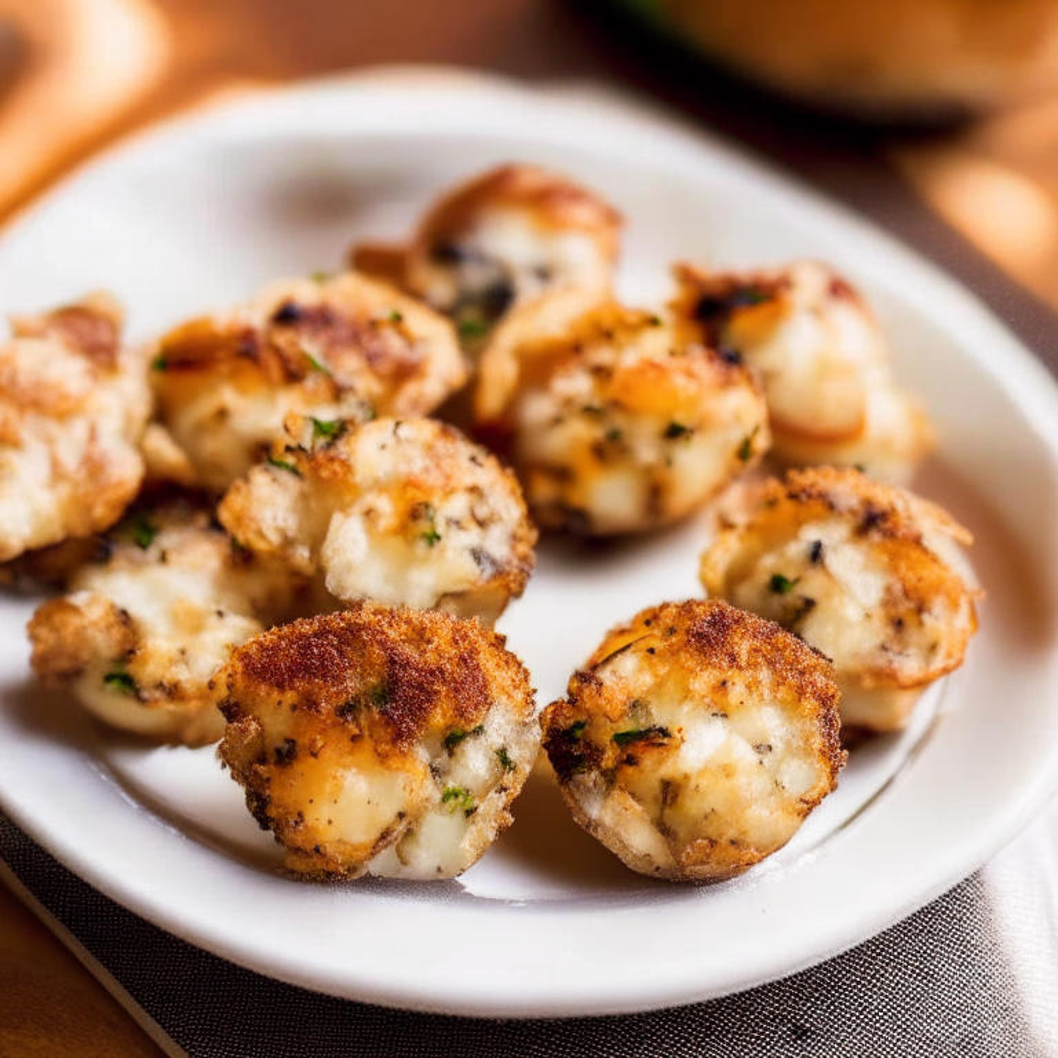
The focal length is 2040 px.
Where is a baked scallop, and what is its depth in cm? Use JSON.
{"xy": [379, 741], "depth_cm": 27.3}
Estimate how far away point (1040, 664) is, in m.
0.32
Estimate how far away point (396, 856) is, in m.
0.28
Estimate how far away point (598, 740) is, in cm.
28.2
